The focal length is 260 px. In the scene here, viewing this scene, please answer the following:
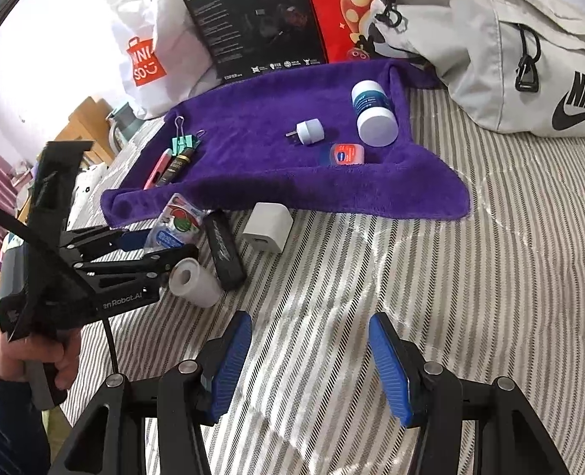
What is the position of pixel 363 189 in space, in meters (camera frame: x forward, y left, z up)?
(0.172, -0.048, 0.033)

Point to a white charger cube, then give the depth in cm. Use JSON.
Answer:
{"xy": [268, 227], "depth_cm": 18.0}

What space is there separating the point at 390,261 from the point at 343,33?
32.0cm

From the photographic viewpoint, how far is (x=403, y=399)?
0.062 m

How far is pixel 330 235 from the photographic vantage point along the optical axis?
0.621 feet

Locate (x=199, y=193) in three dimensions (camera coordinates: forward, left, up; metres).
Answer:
(0.221, 0.083, 0.040)

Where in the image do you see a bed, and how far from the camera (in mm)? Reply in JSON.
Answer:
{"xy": [496, 259], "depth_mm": 138}

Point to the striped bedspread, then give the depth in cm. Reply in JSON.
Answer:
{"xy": [496, 301], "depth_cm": 12.4}

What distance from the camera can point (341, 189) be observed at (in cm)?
17.8

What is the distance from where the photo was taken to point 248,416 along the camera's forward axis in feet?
0.446

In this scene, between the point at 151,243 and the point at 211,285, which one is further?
the point at 151,243

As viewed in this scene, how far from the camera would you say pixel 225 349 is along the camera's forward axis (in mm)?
87

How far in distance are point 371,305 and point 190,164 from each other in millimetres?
265

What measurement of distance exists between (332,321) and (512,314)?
0.122 m

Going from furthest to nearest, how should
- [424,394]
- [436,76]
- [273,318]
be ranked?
[436,76], [273,318], [424,394]

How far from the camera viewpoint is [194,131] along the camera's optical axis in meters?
0.346

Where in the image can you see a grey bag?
[517,56]

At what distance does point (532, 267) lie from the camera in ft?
0.405

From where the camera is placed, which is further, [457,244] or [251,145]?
[251,145]

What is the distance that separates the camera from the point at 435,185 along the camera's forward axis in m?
0.158

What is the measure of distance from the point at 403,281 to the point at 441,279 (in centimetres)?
2.6
